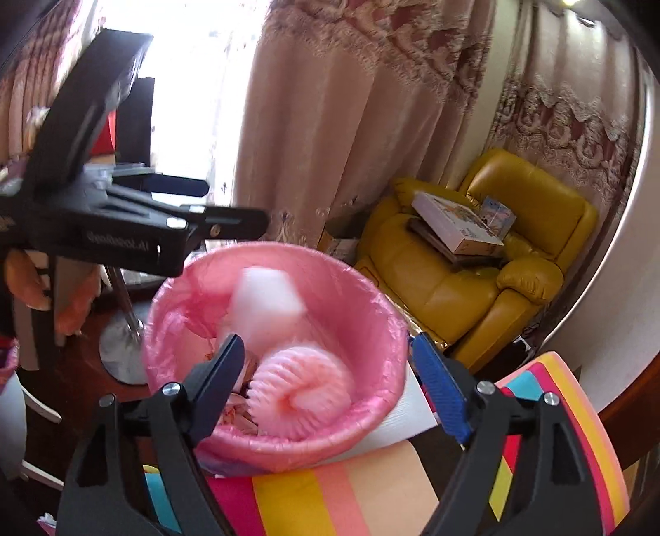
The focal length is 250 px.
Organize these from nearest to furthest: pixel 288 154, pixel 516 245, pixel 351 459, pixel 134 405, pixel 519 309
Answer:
1. pixel 134 405
2. pixel 351 459
3. pixel 519 309
4. pixel 288 154
5. pixel 516 245

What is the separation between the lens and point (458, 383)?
81mm

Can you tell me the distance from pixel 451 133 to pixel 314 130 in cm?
79.3

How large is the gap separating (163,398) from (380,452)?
182mm

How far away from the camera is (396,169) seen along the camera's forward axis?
4.005 ft

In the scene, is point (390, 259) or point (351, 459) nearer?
point (351, 459)

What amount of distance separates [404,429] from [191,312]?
0.756ft

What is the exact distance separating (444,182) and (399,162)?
334mm

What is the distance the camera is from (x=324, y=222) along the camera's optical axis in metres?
1.153

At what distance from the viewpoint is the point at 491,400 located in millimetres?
66

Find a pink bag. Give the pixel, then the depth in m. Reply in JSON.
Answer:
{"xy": [379, 326], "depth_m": 0.258}

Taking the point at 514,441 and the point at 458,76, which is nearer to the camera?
the point at 514,441

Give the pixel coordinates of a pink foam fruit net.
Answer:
[301,384]

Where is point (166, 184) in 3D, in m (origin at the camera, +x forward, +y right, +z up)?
(0.166, -0.132, 0.070)

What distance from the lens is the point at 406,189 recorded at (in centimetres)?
103.4

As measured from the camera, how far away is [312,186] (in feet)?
3.273

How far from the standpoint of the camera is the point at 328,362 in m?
0.209

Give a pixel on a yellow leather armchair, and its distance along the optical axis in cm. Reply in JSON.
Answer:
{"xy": [474, 289], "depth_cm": 77.5}

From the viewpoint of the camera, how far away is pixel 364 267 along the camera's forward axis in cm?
114.0

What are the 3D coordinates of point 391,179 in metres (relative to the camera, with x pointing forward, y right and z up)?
(1.241, 0.320, 0.477)
